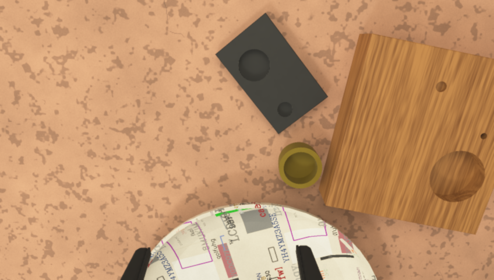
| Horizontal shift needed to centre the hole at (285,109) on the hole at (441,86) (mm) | 97 |
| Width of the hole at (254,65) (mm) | 22 |
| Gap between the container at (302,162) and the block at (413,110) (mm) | 5 |
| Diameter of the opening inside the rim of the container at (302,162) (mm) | 24 |
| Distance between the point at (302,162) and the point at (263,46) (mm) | 88 |
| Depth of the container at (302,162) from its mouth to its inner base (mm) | 12 |
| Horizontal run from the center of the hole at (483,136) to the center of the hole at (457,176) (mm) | 31 |
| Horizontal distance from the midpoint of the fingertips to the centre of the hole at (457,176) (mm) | 147 |
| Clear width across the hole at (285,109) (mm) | 11 |
